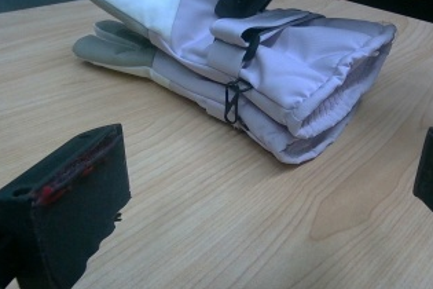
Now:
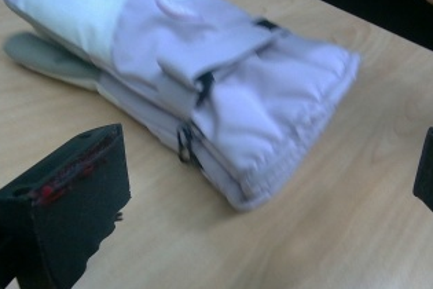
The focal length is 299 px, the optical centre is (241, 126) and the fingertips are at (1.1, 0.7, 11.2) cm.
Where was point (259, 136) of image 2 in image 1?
[303, 77]
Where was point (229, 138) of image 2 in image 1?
[275, 80]
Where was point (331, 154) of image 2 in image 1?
[377, 122]
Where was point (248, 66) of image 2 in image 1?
[290, 34]
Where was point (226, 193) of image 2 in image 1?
[272, 146]
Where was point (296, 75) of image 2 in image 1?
[334, 35]
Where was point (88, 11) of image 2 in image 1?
out of view
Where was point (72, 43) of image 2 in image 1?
[134, 18]
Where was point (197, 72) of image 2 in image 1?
[245, 30]
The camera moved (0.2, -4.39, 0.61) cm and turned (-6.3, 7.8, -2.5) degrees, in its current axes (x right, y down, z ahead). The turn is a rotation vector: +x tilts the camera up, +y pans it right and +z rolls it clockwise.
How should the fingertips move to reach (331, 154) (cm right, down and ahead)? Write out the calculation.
Same point in image 1: (377, 122)
Lens distortion: small
Corrected for the turn = (377, 122) rotated by (6.3, -7.8, 2.5) degrees = (332, 95)
Disparity in y = 95 - 154 = -59 px
Pixels from centre = 95 - 126 = -31 px
Depth = (focal length × move down - pixels from centre × move ahead) / disparity = (299 × (-4.39) - (-31) × 0.61) / (-59) = (-1312.61 - (-18.91)) / (-59) = -1293.7 / (-59) = 21.9 cm
Right of the camera = (x - centre x) × depth / focal length = (331 - 241) × 21.9 / 299 = 6.6 cm
Down from the camera = (y - centre y) × depth / focal length = (154 - 126) × 21.9 / 299 = 2.1 cm
From the fingertips = (right, down, depth) - fingertips = (6.6, 2.1, 21.9) - (1.1, 0.7, 11.2) = (5.5, 1.4, 10.7) cm
If I closed now, would that point be between the fingertips? no
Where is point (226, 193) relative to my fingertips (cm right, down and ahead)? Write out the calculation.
Same point in image 1: (272, 146)
Lens distortion: small
Corrected for the turn = (272, 146) rotated by (6.3, -7.8, 2.5) degrees = (231, 113)
Disparity in y = 113 - 193 = -80 px
Pixels from centre = 113 - 126 = -13 px
Depth = (focal length × move down - pixels from centre × move ahead) / disparity = (299 × (-4.39) - (-13) × 0.61) / (-80) = (-1312.61 - (-7.93)) / (-80) = -1304.68 / (-80) = 16.3 cm
Right of the camera = (x - centre x) × depth / focal length = (226 - 241) × 16.3 / 299 = -0.8 cm
Down from the camera = (y - centre y) × depth / focal length = (193 - 126) × 16.3 / 299 = 3.7 cm
From the fingertips = (right, down, depth) - fingertips = (-0.8, 3.7, 16.3) - (1.1, 0.7, 11.2) = (-1.9, 3.0, 5.1) cm
If I closed now, would that point be between the fingertips? no
